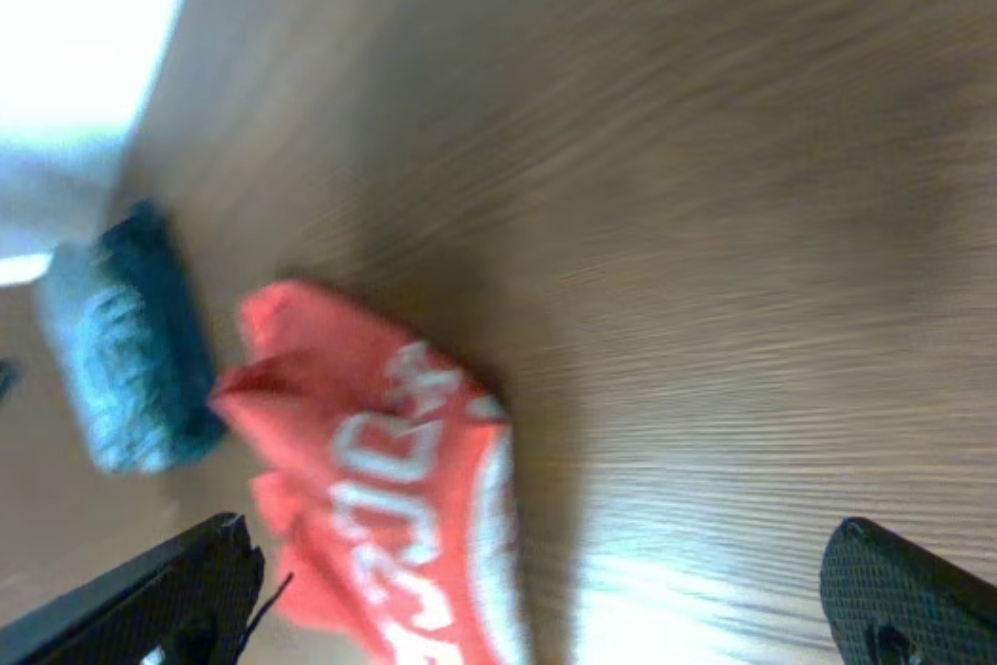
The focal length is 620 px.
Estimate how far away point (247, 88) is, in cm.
38.6
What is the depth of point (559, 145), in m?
0.210
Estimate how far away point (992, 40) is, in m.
0.121
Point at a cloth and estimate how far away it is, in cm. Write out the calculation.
Position in the image: (116, 306)
Endpoints: (94, 245), (170, 466)
Size in pixels = sqrt((170 - 94)^2 + (466 - 245)^2) = 234 px
Real size: about 23.3 cm
Distance from the camera = focal length * real size / size in pixels = 620 * 23.3 / 234 = 61.7 cm
